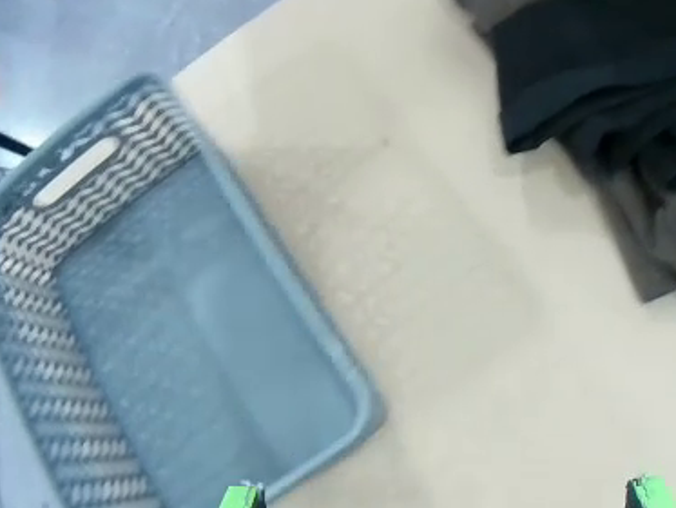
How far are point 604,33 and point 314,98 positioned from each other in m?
0.25

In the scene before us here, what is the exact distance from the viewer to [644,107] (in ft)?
1.27

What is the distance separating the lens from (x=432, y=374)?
475 millimetres

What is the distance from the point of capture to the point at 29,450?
15.97 inches

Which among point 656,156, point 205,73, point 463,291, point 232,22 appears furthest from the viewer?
point 232,22

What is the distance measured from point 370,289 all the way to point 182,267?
0.16 meters

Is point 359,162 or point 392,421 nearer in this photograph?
point 392,421

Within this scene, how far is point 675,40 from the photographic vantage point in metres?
0.38

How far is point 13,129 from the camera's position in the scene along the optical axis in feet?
6.04

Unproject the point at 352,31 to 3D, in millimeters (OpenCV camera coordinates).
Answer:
(9, -199, 566)

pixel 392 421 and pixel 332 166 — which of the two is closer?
pixel 392 421

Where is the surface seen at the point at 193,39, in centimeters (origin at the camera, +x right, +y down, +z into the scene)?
(-41.3, -59.3, 173.0)

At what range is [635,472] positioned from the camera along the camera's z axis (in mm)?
418

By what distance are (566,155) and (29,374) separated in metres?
0.45

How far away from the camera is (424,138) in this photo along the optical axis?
522 mm

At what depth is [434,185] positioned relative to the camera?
0.51m

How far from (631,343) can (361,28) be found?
354mm

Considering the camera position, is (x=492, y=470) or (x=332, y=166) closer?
(x=492, y=470)

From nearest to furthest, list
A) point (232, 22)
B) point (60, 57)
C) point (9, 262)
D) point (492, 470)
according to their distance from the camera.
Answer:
point (492, 470), point (9, 262), point (232, 22), point (60, 57)

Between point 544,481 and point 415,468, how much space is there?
95mm

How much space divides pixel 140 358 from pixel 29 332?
9.8 centimetres

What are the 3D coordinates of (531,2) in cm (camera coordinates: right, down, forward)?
(14.5, -19.7, 46.7)

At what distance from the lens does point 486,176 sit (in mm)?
501
